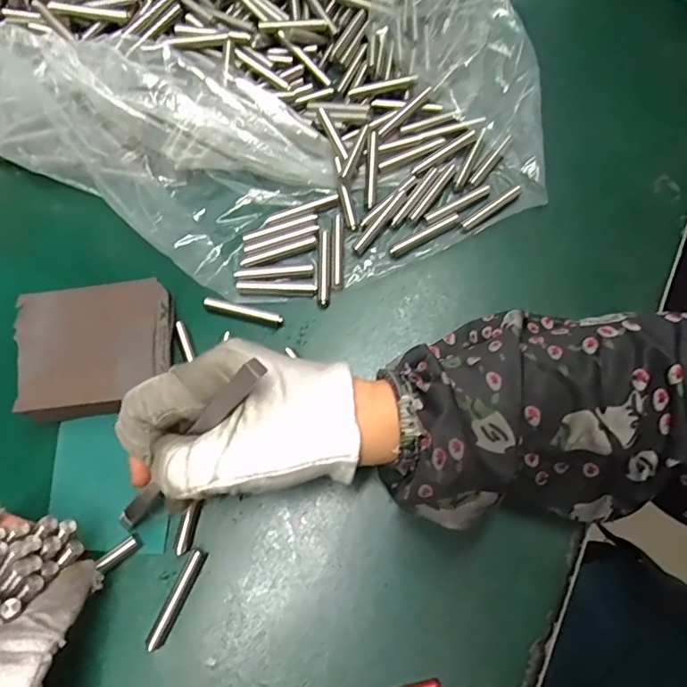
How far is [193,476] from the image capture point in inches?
7.79

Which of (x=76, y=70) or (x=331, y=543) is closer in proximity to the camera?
(x=331, y=543)

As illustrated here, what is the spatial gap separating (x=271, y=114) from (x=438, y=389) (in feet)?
0.704

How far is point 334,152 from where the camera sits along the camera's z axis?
0.332 m

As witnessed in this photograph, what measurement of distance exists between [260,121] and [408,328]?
0.518 ft

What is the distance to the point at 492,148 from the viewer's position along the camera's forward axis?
0.323m

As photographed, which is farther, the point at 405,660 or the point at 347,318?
the point at 347,318

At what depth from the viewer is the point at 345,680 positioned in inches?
9.52

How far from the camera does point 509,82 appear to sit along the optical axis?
320mm

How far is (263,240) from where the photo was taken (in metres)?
0.319

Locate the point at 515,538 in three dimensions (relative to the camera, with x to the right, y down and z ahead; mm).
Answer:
(87, 99, 257)

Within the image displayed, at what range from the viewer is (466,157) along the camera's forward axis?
0.332 meters

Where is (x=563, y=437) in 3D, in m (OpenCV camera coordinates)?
(0.095, 0.041, 0.219)

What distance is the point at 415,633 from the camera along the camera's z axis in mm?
249

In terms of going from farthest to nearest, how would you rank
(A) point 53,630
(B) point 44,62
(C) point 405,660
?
(B) point 44,62 > (C) point 405,660 > (A) point 53,630

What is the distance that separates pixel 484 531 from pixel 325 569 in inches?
3.27

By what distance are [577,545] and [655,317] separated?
4.65 inches

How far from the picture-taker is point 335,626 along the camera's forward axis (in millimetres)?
250

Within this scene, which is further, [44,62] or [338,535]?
[44,62]

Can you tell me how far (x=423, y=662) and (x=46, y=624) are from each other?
17.0cm

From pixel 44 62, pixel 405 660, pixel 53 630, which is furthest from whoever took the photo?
pixel 44 62

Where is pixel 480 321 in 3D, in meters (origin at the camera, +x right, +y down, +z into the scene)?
(0.078, -0.012, 0.289)

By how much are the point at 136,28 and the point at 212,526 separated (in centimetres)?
32.1
